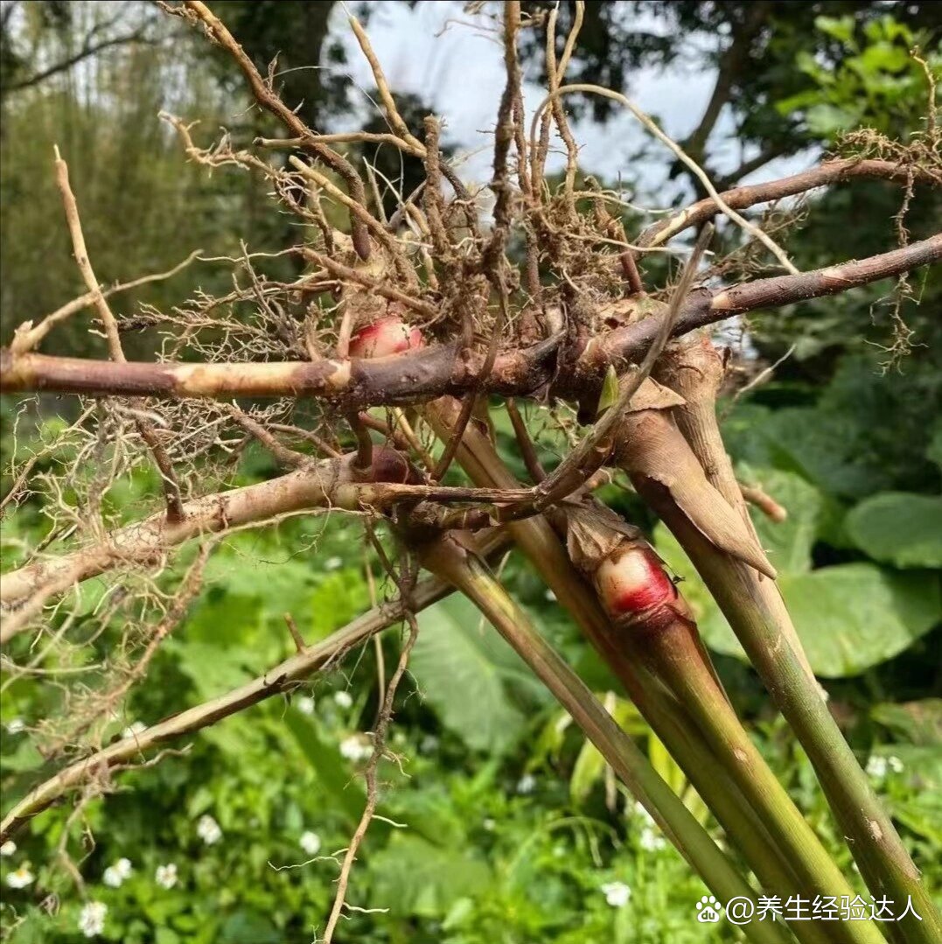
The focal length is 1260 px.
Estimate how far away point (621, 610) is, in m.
0.484
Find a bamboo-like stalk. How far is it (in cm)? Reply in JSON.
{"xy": [632, 675], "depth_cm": 50.5}
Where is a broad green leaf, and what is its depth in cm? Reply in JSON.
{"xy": [468, 676], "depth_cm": 133.6}
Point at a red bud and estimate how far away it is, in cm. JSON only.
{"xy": [633, 583], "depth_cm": 48.1}
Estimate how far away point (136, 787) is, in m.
1.090
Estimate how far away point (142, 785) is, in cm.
107.4
